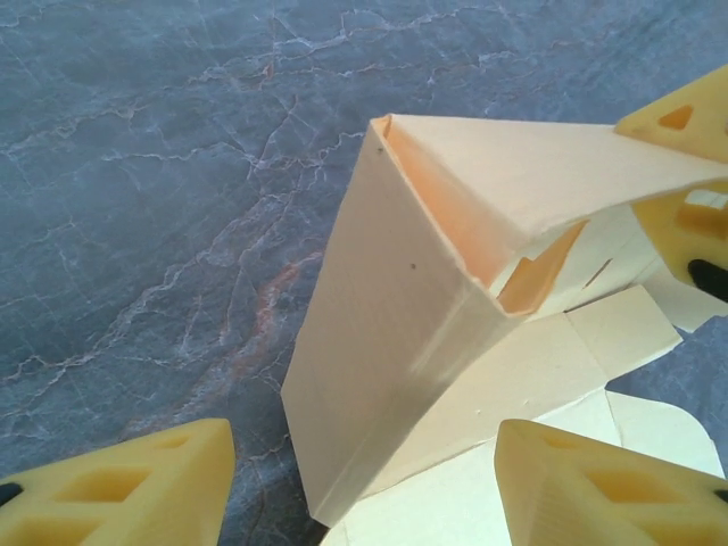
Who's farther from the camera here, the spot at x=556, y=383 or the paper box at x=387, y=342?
spot at x=556, y=383

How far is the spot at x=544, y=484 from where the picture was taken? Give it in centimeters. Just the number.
7.1

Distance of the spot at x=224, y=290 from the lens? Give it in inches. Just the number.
6.6

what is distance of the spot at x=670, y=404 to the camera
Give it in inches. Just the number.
9.3

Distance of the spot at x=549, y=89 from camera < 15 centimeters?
nope

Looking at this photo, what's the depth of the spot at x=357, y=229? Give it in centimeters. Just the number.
8.8

